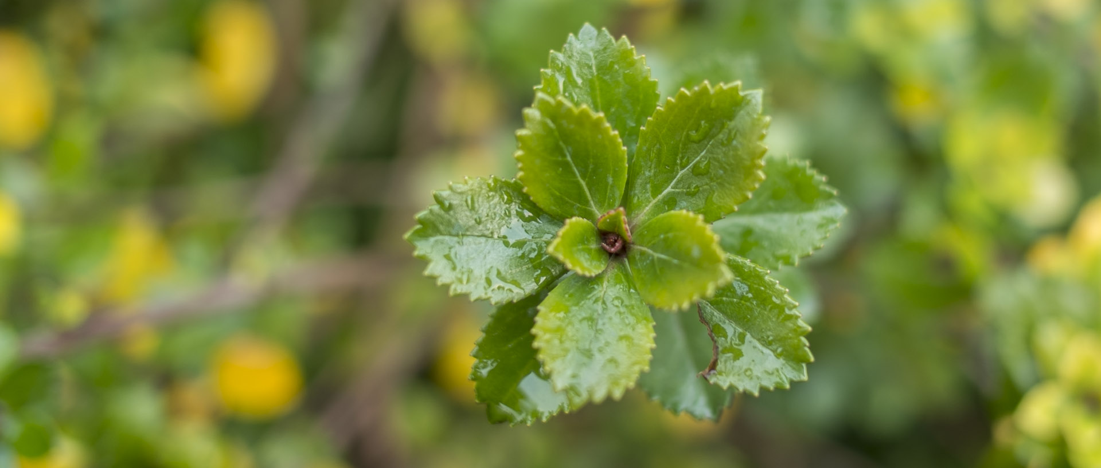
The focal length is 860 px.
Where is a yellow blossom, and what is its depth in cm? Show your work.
Location: (135, 259)
Edge pixels: (119, 303), (149, 216)
Apparent span = √((149 - 119)² + (303 - 216)²) = 92 px
True span ≈ 2.5 cm
Distance = focal length · true span / apparent span = 860 · 2.5 / 92 = 23.4 cm
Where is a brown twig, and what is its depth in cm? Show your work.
Location: (215, 300)
Edge pixels: (23, 346), (390, 260)
Apparent span = √((390 - 23)² + (346 - 260)²) = 377 px
True span ≈ 9.3 cm
Distance = focal length · true span / apparent span = 860 · 9.3 / 377 = 21.2 cm
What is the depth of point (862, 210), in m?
0.250
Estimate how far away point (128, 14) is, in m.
0.283
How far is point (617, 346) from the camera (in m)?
0.108
